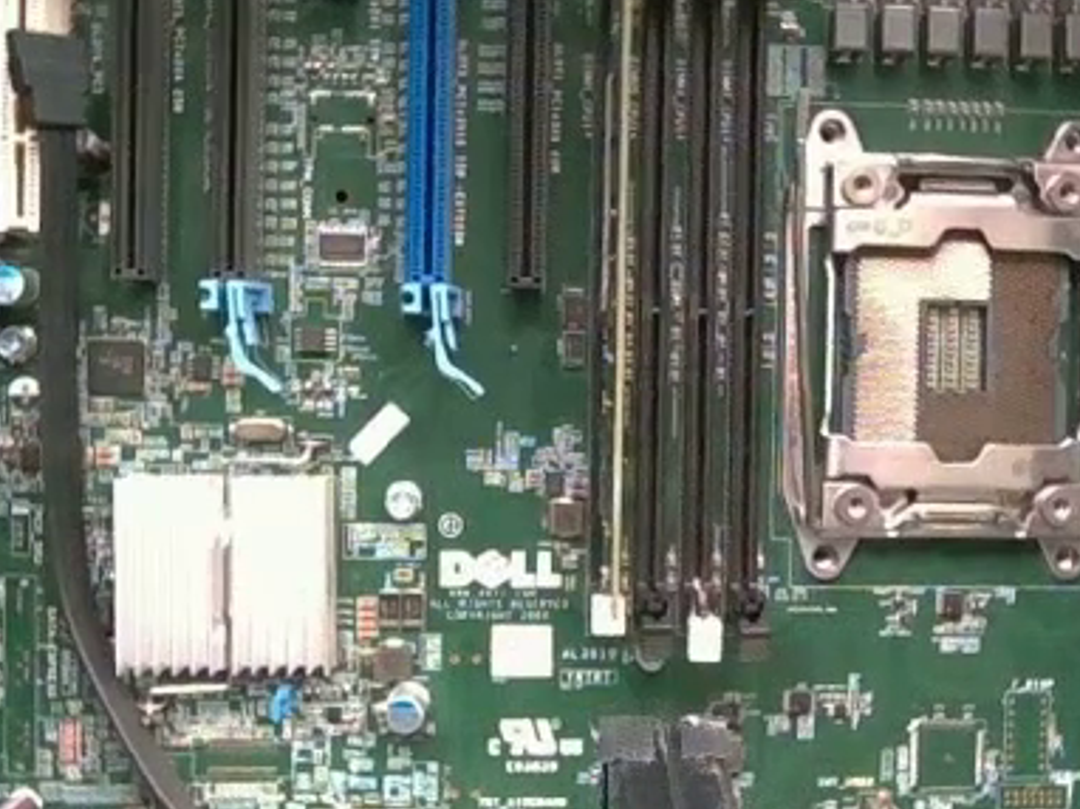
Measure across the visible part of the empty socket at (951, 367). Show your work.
Physical size ≈ 8.2 cm
Opposite edges: (951, 156), (951, 533)
Size in the image = 533 − 156 = 377 px
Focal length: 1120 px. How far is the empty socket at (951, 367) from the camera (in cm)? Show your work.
Distance = focal length × physical size / size in the image = 1120 × 8.2 / 377 = 24.4 cm
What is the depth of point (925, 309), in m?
0.24
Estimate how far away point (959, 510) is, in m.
0.24
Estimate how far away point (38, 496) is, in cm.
23.5
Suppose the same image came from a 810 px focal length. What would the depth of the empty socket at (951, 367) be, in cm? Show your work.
Distance = focal length × physical size / size in the image = 810 × 8.2 / 377 = 17.6 cm
